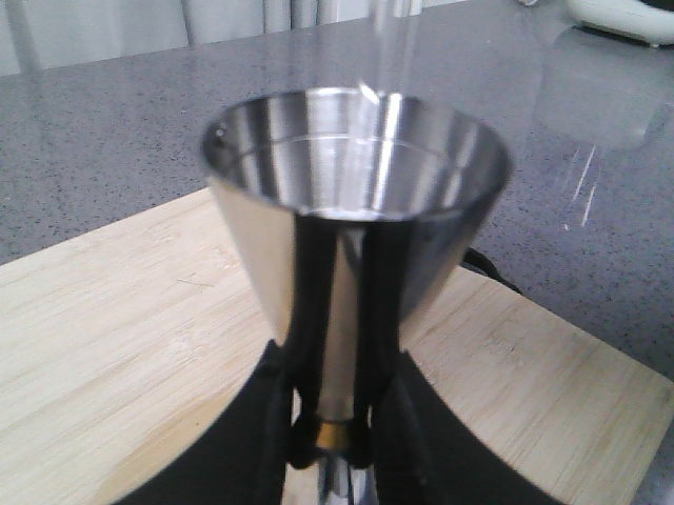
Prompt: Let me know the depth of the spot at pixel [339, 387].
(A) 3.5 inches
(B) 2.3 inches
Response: A

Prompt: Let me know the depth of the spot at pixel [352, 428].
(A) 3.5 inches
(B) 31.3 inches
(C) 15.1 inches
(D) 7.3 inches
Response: A

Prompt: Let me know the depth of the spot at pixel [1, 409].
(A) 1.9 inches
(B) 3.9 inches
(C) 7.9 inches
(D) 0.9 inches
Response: C

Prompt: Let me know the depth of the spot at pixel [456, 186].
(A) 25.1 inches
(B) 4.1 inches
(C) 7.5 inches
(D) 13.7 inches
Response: B

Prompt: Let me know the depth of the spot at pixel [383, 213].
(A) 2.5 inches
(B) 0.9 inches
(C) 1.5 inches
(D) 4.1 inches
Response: D

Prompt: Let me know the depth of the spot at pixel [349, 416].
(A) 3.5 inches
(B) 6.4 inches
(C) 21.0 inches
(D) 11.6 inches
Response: A

